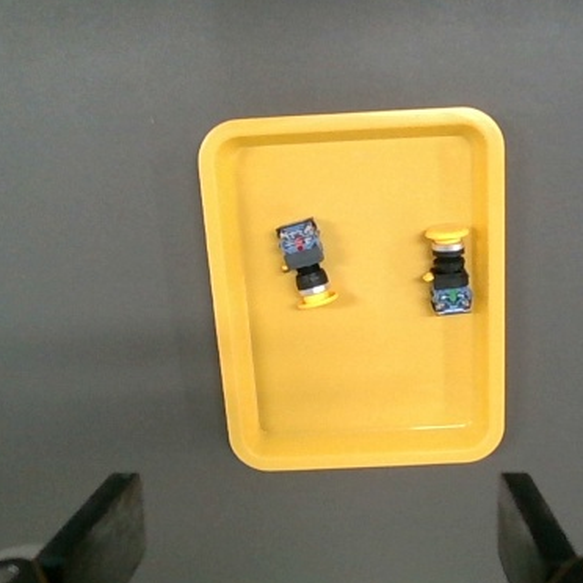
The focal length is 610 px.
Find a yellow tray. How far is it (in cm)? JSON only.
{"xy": [370, 380], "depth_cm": 59.8}
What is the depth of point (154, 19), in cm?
52.9
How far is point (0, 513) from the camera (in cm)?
64.2
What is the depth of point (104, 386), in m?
0.607
